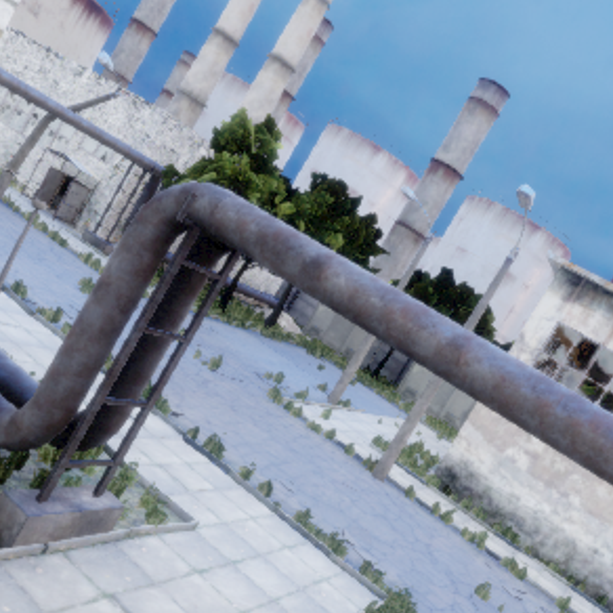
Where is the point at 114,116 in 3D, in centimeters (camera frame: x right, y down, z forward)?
(-1031, -1028, 3888)

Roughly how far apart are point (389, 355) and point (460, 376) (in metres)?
41.1

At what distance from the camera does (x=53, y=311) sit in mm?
19330

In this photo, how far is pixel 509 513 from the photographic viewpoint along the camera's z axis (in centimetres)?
2417

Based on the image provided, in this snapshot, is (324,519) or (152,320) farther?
(324,519)

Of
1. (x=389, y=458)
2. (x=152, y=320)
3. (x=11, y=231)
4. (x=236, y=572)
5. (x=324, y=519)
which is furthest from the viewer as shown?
(x=11, y=231)

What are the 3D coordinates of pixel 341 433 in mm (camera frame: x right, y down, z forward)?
(1449, 5004, 25839)

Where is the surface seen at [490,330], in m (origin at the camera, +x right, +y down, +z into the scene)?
(14.78, 2.03, 52.22)

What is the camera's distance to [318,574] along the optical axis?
42.1 feet

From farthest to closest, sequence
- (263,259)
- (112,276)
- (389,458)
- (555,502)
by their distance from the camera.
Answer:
(555,502) > (389,458) > (112,276) > (263,259)

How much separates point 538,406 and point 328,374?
3277 cm

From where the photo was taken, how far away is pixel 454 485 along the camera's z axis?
25.3m

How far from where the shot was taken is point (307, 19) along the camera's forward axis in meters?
58.8

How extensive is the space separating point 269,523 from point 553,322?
15.5 meters

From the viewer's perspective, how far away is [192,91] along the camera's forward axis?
62.6 m

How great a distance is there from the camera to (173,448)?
597 inches

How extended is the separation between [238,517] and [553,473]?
585 inches

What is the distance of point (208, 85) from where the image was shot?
63004 mm

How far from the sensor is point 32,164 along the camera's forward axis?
4105cm

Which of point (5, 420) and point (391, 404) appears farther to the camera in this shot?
point (391, 404)

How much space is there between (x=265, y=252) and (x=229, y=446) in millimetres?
10394

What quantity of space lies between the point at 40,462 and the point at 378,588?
690cm

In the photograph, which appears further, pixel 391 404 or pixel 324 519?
pixel 391 404
